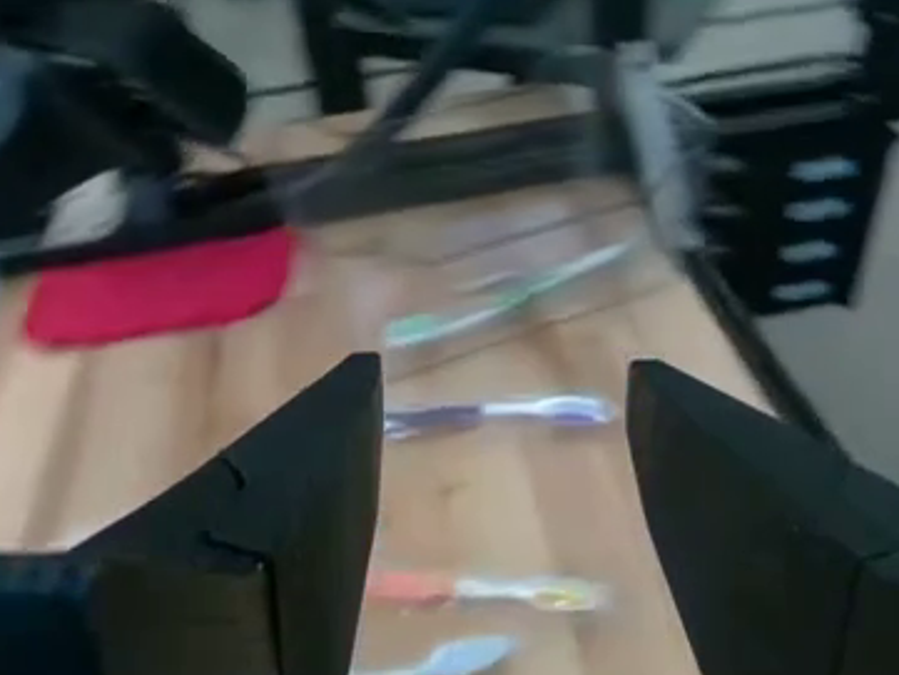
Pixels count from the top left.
1. Distance from the end of the fingers to the toothbrush at (484, 651), please.
1. 5.1 inches 2. 10.8 inches 3. 2.4 inches
2
